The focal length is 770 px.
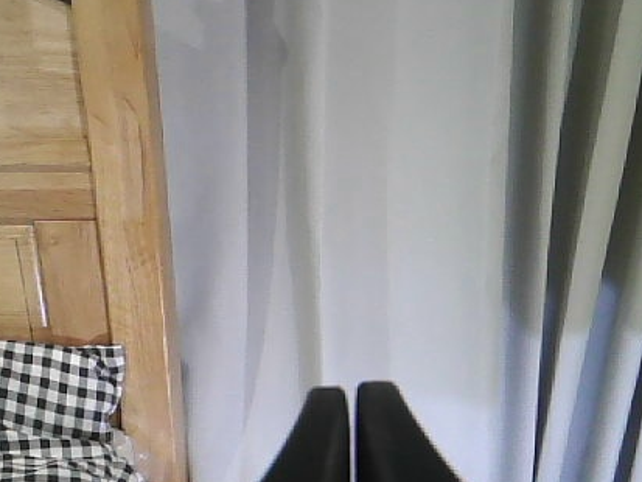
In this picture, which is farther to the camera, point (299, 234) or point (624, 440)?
point (624, 440)

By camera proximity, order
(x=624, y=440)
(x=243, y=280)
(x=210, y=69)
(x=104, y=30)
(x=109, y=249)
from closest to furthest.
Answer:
(x=104, y=30)
(x=109, y=249)
(x=210, y=69)
(x=243, y=280)
(x=624, y=440)

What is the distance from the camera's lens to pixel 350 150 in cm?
86.7

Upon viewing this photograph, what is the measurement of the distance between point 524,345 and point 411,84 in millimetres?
420

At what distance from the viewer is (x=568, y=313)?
1.059 metres

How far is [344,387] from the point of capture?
930 millimetres

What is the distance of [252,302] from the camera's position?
96.2cm

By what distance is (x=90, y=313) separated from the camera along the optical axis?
845mm

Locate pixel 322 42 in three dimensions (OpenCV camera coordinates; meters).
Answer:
(0.002, -0.208, 0.809)

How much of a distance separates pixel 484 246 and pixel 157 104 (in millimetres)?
411

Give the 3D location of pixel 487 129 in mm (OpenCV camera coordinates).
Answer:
(192, -128, 881)

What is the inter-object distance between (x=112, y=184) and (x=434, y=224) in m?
0.373

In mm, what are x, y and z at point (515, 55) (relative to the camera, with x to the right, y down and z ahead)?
(232, -222, 915)

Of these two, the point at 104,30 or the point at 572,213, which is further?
the point at 572,213

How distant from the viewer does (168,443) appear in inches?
35.39

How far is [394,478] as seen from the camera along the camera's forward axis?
0.088 metres

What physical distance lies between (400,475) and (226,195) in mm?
856

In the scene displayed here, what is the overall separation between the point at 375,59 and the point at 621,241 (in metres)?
0.465

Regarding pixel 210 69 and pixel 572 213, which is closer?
pixel 210 69

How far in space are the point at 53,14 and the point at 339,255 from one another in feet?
1.269

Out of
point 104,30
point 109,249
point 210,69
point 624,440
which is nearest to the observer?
point 104,30

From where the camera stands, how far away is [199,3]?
2.796 feet

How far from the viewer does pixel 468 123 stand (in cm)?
88.2
